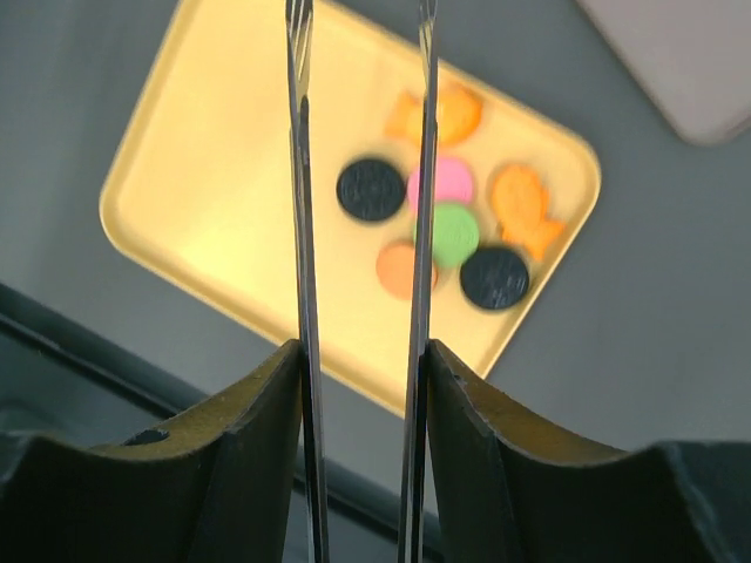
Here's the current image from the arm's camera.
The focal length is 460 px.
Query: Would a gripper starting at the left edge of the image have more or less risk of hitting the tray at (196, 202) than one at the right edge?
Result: More
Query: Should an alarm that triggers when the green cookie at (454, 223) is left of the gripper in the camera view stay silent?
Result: Yes
